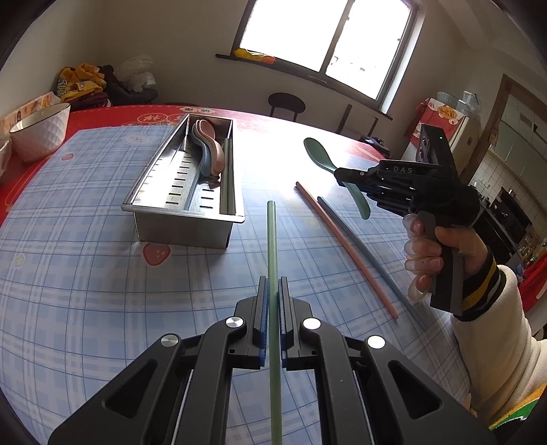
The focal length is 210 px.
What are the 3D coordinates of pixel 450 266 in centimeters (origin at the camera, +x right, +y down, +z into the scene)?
(18.3, 3.9, 15.6)

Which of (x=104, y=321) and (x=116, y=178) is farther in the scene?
(x=116, y=178)

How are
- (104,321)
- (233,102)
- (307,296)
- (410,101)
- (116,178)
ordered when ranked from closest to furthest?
(104,321) < (307,296) < (116,178) < (233,102) < (410,101)

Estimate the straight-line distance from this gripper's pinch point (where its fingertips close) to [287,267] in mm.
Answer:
59

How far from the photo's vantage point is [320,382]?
5.4 cm

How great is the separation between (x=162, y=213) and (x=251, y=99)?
4.235 ft

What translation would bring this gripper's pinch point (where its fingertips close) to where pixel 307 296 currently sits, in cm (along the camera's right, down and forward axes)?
(3.0, 2.3, 3.9)

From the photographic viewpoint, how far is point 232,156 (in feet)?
0.783

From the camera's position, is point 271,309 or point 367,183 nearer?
point 271,309

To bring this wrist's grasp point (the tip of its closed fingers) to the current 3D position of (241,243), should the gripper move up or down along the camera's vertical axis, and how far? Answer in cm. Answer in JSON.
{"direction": "up", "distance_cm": 2.0}

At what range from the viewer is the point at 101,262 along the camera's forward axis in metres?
0.128

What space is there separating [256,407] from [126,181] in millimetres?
258

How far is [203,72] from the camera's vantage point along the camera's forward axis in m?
0.928

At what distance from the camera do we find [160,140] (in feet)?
0.990

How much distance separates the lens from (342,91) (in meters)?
1.264

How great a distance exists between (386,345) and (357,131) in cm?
184.3

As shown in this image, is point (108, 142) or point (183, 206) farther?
point (108, 142)

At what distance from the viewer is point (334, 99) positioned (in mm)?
1296

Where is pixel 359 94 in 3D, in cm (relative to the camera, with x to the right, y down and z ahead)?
(74.0, -112.8, 141.1)

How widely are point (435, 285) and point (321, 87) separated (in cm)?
148.4

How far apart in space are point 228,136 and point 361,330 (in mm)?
361

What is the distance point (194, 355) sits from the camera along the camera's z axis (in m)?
0.066

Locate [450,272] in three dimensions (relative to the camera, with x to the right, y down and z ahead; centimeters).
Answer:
(18.3, 4.6, 15.4)

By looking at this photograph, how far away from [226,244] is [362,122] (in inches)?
69.87

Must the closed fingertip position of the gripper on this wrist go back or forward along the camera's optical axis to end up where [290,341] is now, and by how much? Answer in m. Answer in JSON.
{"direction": "back", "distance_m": 0.055}

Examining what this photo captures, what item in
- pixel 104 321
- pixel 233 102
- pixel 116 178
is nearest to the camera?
pixel 104 321

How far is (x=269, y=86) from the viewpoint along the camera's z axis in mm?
1116
